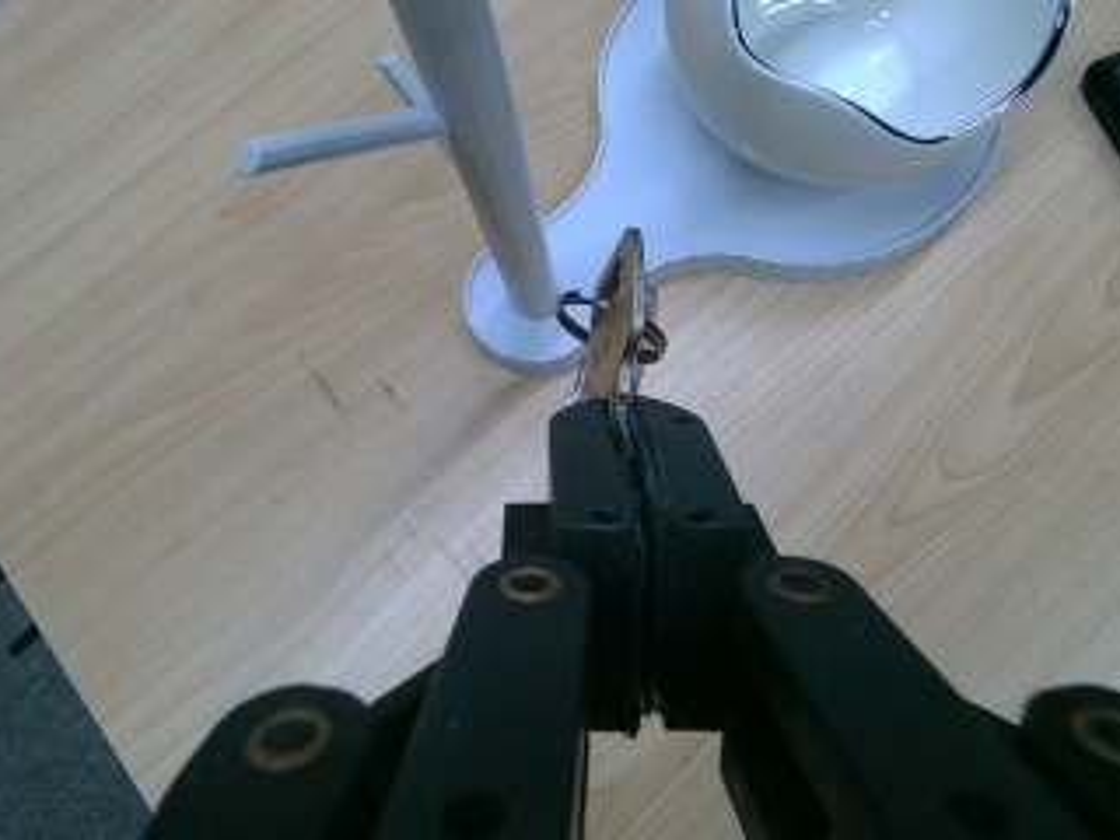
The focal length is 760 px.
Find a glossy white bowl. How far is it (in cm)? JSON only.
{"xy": [894, 82], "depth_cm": 30.6}
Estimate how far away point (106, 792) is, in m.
0.804
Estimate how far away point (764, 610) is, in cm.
6.8
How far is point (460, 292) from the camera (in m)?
0.315
